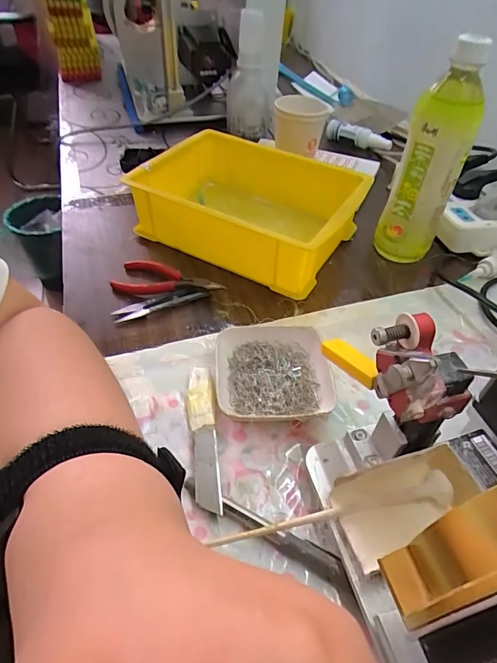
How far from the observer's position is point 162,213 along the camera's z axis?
0.468 meters

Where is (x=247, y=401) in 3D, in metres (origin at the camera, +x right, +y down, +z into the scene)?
(-0.001, 0.058, 0.346)

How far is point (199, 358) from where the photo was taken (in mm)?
389

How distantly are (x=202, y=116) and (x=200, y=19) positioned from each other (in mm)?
160

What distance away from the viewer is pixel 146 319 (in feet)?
1.374

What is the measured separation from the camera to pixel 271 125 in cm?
77.9

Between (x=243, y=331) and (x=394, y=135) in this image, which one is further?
(x=394, y=135)

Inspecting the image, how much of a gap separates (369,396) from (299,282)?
137 millimetres

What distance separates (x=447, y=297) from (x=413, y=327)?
0.275m

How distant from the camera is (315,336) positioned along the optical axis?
0.383m

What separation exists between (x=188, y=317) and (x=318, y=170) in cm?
25.8

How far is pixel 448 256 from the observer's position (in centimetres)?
50.4

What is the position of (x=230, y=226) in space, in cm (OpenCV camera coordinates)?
(-1.8, -10.5, 42.0)

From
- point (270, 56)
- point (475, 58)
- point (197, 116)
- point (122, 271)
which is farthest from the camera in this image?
point (197, 116)

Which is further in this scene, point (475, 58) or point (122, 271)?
point (122, 271)

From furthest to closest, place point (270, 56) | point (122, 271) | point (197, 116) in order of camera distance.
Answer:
point (197, 116)
point (270, 56)
point (122, 271)

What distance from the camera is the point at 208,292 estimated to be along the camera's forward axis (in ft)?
1.439

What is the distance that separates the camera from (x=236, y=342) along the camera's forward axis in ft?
1.265

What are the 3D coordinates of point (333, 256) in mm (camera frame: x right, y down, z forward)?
(103, -90, 507)

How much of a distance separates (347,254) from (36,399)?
40.1 cm

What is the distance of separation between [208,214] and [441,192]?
24.5 cm

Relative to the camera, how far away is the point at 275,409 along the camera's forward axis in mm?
338

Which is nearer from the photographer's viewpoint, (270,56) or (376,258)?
(376,258)
